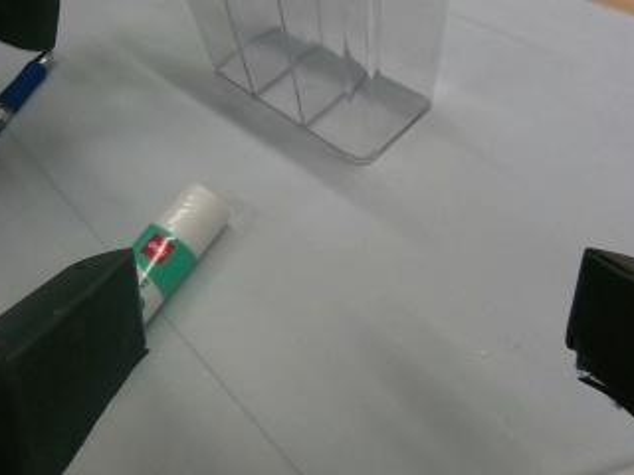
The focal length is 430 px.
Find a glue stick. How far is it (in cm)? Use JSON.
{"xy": [171, 246], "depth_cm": 17.6}
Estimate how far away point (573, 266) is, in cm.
17.5
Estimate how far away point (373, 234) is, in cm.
19.3
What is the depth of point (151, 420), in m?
0.162
